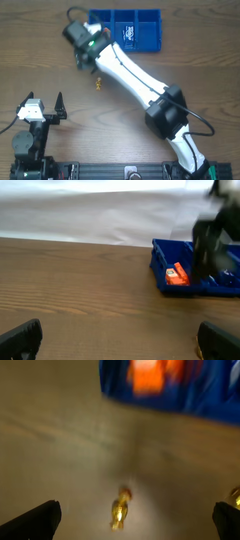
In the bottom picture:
What's the spacing between the jaw tips and the candy at pixel (119, 509)?
~129 mm.

